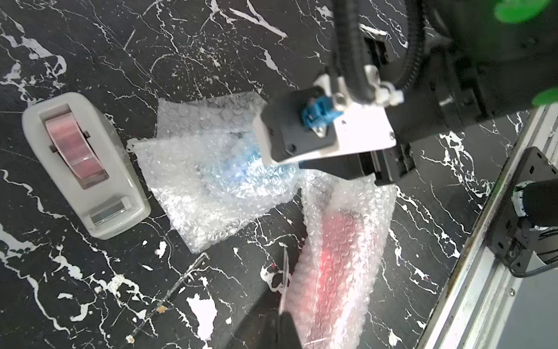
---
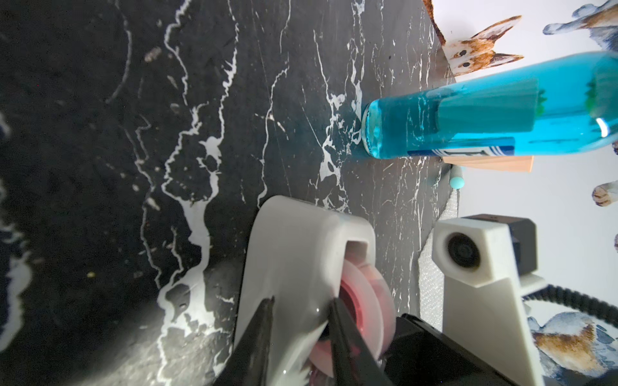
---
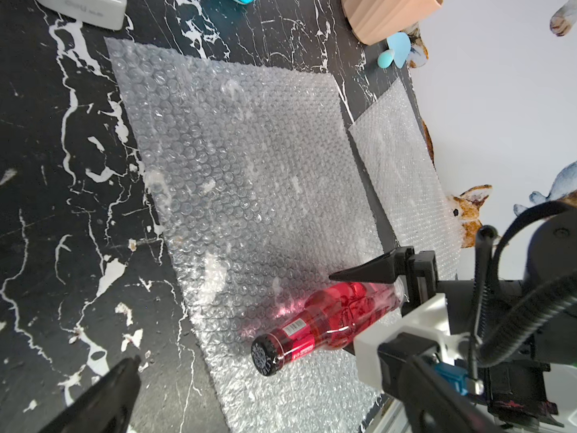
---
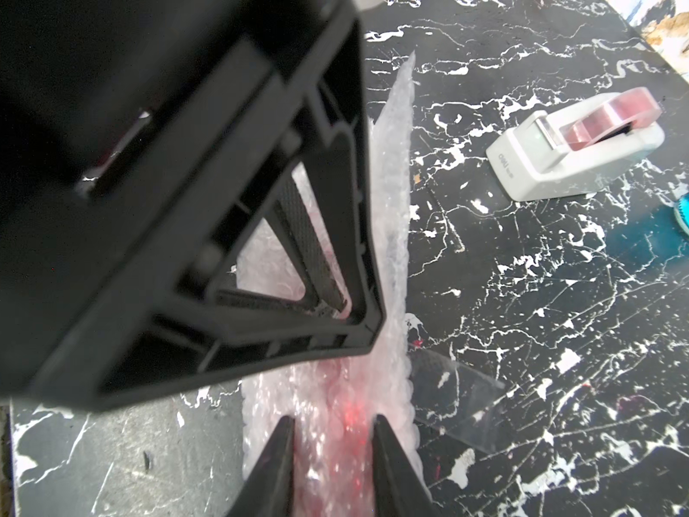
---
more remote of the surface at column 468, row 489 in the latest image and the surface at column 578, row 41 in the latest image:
the surface at column 578, row 41 in the latest image
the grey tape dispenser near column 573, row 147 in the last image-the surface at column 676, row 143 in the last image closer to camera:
the grey tape dispenser near column 573, row 147 in the last image
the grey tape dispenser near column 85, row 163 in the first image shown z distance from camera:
8 inches
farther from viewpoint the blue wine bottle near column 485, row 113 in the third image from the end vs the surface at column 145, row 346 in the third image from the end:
the blue wine bottle near column 485, row 113 in the third image from the end
